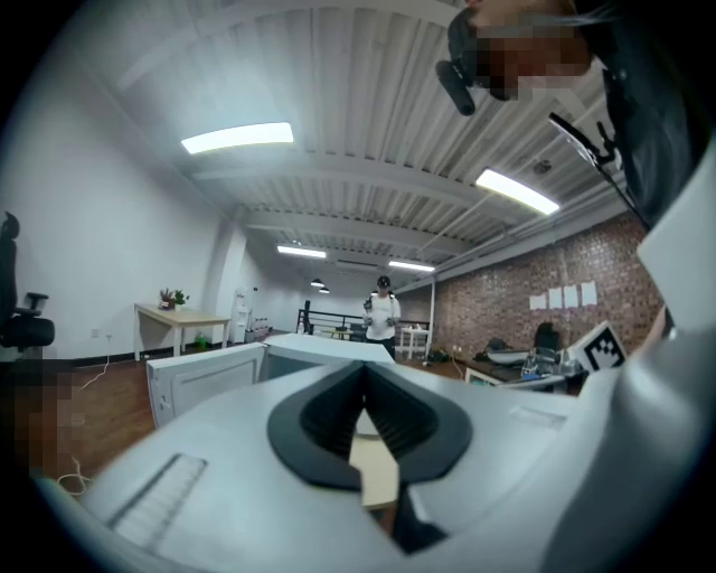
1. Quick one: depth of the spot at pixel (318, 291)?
Roughly 5.29 m from the viewpoint.
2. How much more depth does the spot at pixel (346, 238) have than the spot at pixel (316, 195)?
The gap is 1.64 m.
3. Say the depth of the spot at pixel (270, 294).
Depth: 4.98 m.
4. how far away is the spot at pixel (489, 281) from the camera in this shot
Around 3.12 m.
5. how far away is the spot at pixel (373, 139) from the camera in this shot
Approximately 1.55 m.
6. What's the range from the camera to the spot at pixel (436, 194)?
1.90 m.
